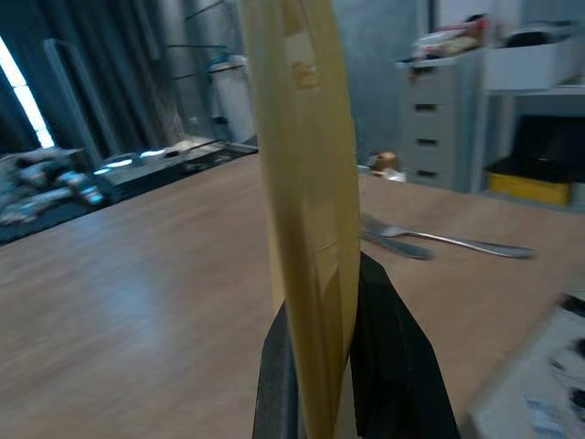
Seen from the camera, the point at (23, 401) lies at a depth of 266 mm.
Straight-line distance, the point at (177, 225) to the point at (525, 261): 416 mm.
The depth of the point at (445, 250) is 331 mm.
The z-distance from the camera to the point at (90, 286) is 408 mm.
